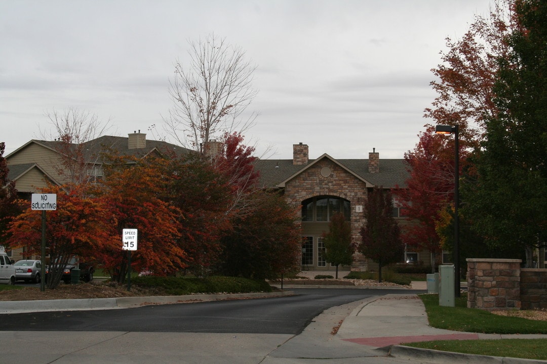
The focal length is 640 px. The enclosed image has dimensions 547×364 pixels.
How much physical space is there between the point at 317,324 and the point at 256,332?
247cm

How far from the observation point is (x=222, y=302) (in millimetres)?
21234

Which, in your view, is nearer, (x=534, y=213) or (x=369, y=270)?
(x=534, y=213)

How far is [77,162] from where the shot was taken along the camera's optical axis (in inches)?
1425

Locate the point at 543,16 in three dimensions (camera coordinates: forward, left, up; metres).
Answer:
(17.83, -7.46, 4.58)

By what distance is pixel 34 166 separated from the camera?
44656 mm

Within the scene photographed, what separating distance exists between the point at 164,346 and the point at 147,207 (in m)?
10.9

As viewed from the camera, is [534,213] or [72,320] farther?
[534,213]

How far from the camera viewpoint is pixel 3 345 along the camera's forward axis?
1024 centimetres

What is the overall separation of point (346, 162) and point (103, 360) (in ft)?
156

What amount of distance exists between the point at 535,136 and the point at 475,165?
3.35m

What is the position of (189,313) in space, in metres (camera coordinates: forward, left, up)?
(15.49, 2.03, -3.17)

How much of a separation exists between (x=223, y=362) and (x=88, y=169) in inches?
1383

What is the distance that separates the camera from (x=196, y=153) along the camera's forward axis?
80.6ft

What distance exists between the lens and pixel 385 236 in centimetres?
4272

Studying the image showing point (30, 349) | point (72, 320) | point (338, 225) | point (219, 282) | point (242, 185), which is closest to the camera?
point (30, 349)

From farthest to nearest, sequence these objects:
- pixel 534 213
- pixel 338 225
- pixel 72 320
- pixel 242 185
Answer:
pixel 338 225
pixel 242 185
pixel 534 213
pixel 72 320

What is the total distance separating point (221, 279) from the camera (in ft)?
87.8

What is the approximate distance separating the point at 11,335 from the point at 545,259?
39022 millimetres

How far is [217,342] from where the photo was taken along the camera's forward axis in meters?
10.9

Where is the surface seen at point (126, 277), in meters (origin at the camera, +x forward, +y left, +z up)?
(25.75, 5.88, -3.84)

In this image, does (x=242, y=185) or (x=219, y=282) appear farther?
(x=242, y=185)

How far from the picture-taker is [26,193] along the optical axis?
147 feet
